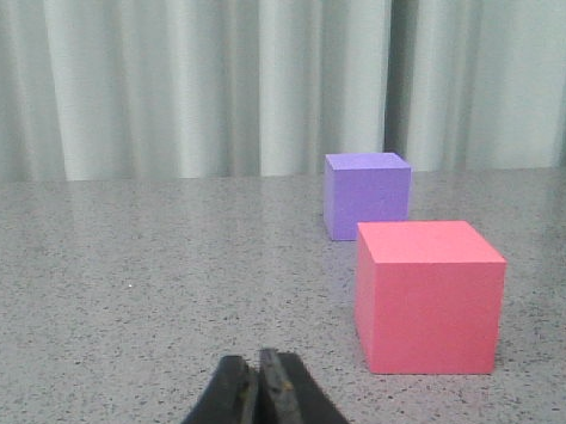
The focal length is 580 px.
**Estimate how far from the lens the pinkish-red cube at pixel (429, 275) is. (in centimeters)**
About 27.6 centimeters from the camera.

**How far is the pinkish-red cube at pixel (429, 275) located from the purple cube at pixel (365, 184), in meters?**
My estimate is 0.199 meters.

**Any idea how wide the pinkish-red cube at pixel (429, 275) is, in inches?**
Maybe 3.0 inches.

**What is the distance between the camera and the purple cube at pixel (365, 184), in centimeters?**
It's 46.3 centimeters away.

